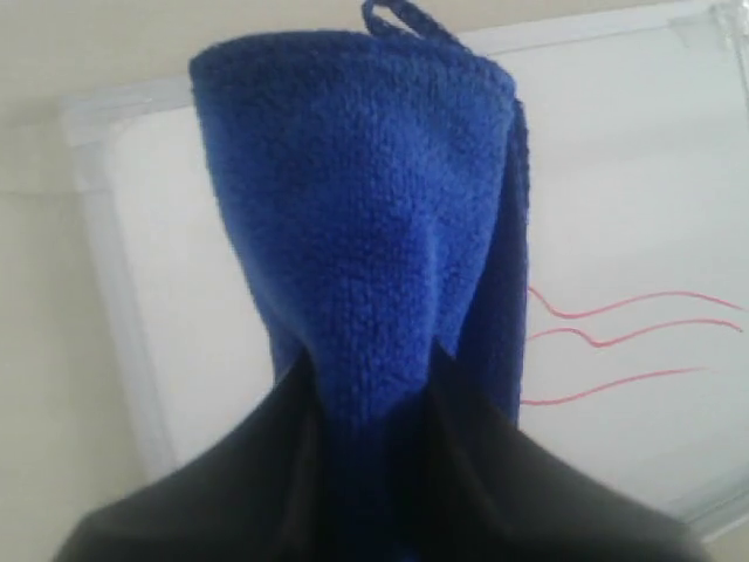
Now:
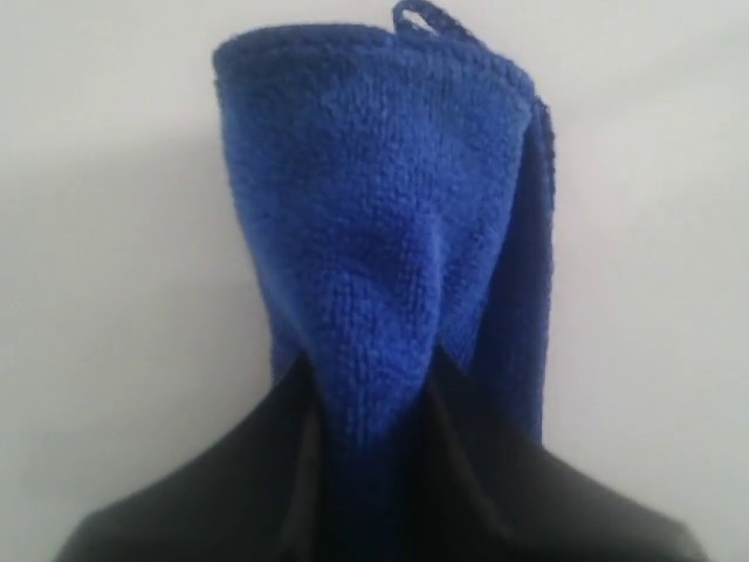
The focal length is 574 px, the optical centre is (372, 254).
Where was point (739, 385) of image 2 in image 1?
[709, 372]
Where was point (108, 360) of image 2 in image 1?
hidden
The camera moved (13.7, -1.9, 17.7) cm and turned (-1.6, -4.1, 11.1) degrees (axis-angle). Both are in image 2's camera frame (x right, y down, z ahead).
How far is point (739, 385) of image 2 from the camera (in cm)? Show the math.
Same point in image 1: (709, 372)
Lens distortion: small
Corrected for the turn = (709, 372) rotated by (1.6, 4.1, -11.1) degrees = (781, 287)
Disparity in y = 287 - 385 = -98 px
Pixels from centre = 287 - 254 = 33 px
Depth = (focal length · move down - pixels from centre · move ahead) / disparity = (574 · (-1.9) - 33 · 17.7) / (-98) = (-1090.6 - 584.1) / (-98) = -1674.7 / (-98) = 17.1 cm
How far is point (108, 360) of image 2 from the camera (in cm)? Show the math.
Same point in image 1: hidden, so can't triangulate
Estimated depth ≈ 14.2 cm
